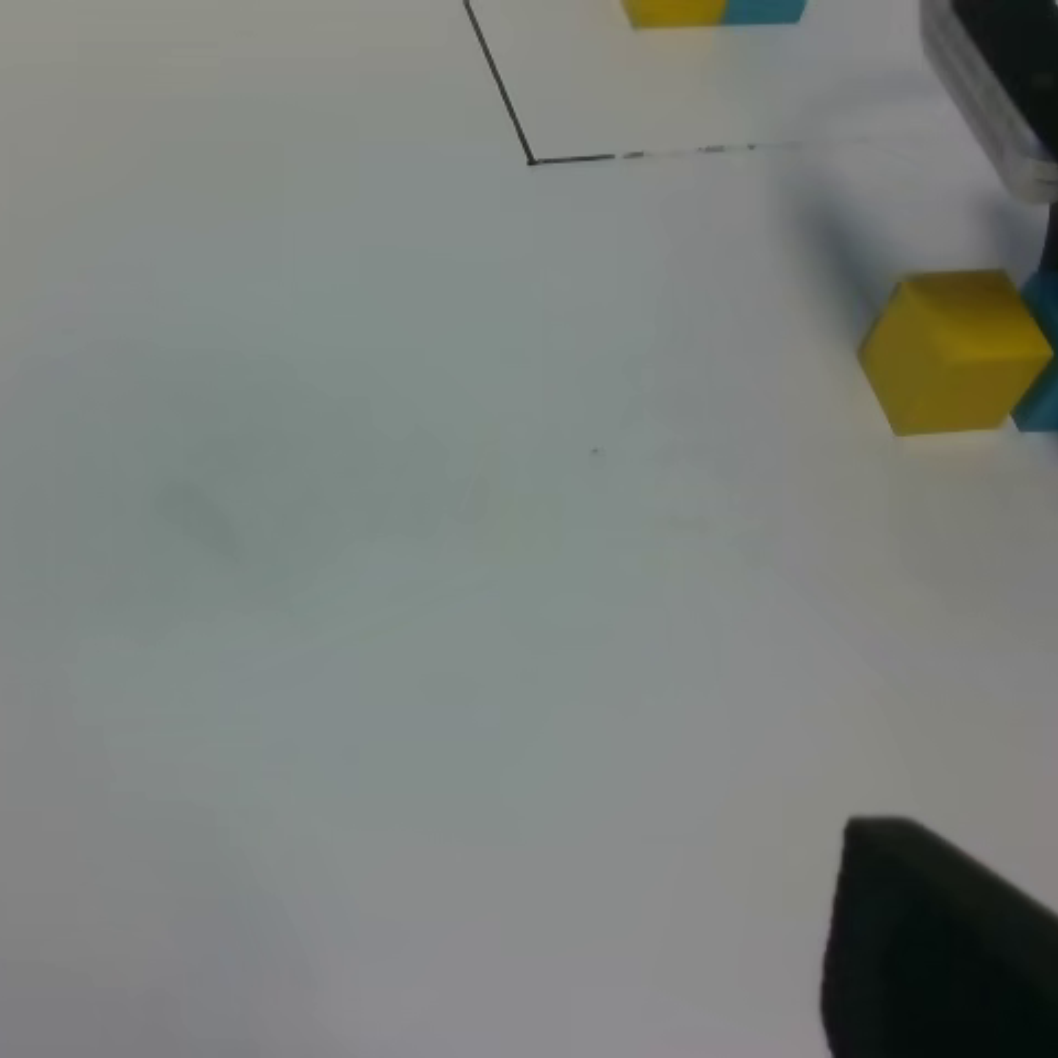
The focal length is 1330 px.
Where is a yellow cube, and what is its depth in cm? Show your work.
Pixel: (955, 351)
Endpoints: (950, 274), (960, 428)
Apparent size = sqrt((960 - 950)^2 + (428 - 274)^2) = 154 px
Real size: about 5.2 cm
Distance = focal length * real size / apparent size = 1330 * 5.2 / 154 = 44.9 cm
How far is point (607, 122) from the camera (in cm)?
54.5
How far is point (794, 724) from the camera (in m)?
0.397
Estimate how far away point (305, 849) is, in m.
0.361
